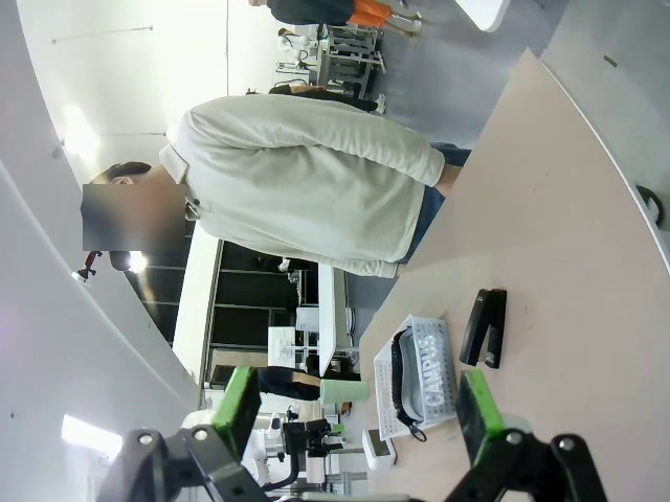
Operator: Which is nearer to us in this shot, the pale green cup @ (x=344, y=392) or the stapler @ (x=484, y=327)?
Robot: The stapler.
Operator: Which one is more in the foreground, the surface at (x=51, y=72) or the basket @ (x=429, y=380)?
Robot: The basket @ (x=429, y=380).
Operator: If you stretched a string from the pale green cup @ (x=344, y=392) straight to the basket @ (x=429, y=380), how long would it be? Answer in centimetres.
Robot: About 65 cm.
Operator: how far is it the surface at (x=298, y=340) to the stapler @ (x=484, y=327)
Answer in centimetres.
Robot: About 391 cm.
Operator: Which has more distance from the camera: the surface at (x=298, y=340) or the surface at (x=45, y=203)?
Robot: The surface at (x=298, y=340).
